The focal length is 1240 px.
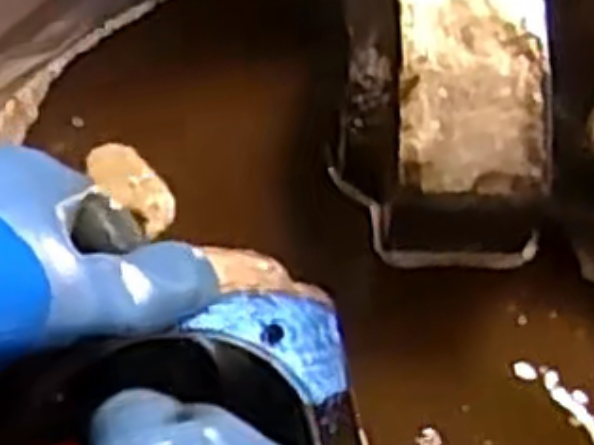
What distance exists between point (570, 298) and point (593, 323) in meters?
0.014

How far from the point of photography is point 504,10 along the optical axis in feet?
1.746

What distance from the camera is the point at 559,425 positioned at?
0.511m

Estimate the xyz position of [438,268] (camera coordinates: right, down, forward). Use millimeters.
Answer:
(62, 20, 550)

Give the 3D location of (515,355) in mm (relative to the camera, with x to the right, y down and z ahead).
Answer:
(92, 56, 526)

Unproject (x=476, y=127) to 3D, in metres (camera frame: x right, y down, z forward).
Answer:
(0.073, -0.038, 0.513)

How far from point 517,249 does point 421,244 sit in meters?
0.042

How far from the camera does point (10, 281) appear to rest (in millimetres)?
372

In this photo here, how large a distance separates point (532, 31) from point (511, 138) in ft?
0.178

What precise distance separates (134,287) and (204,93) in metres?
0.203

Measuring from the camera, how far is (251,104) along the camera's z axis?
0.594 meters

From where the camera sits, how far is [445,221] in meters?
0.553

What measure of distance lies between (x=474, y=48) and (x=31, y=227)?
0.216m

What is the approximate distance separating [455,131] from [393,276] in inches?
2.95

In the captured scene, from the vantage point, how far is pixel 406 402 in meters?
0.519

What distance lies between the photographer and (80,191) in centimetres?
45.7

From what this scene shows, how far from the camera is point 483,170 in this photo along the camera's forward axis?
51.2 cm

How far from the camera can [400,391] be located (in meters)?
0.522
